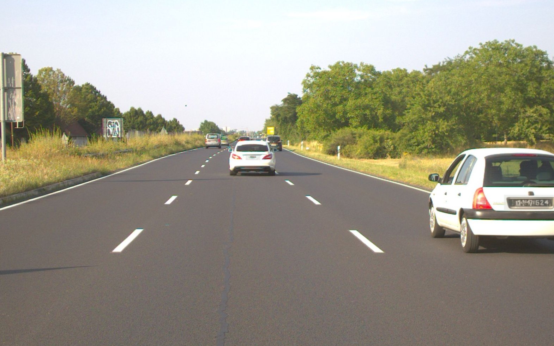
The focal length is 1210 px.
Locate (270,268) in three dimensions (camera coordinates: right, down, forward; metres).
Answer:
(-0.08, 1.13, 14.44)

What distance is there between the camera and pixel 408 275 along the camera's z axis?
45.4 feet

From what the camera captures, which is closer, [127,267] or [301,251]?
[127,267]

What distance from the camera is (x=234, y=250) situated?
1669 cm

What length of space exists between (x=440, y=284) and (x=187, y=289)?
2.74m

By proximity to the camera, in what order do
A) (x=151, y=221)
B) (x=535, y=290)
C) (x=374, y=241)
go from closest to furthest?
(x=535, y=290) < (x=374, y=241) < (x=151, y=221)

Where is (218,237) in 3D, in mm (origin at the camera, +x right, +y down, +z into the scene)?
(-911, 998, 18793)

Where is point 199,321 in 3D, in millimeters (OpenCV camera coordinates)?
(-651, 1247, 10221)

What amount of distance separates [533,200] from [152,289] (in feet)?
17.1

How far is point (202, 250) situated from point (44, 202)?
1255 cm

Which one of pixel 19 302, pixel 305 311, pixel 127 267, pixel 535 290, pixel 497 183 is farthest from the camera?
pixel 497 183

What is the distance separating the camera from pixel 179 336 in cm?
946

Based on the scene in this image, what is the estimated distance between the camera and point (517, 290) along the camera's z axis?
41.0ft

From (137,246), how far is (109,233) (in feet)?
7.39

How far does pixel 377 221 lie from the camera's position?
894 inches

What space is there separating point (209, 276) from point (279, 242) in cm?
438

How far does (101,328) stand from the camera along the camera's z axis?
31.9 feet

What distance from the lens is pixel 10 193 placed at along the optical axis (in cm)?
2796

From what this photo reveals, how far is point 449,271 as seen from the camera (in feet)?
47.7

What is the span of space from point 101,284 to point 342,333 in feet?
12.5

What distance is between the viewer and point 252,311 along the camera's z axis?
10767 mm

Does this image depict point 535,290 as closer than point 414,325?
No

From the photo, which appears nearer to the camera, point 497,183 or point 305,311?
point 305,311
